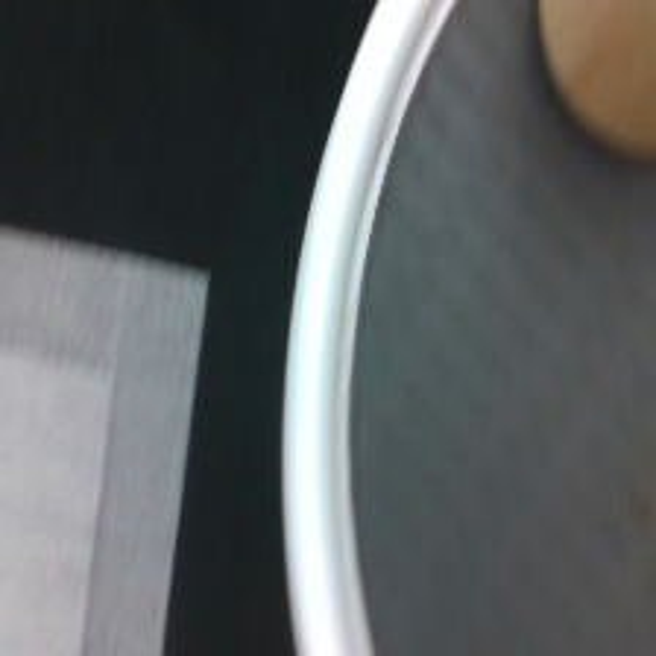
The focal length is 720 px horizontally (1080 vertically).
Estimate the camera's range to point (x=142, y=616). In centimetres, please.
36.8
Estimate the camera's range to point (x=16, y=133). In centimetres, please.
38.6
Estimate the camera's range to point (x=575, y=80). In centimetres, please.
18.5
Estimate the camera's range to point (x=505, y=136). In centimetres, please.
20.3
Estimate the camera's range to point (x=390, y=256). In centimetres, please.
20.0
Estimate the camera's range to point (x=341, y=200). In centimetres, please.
19.2
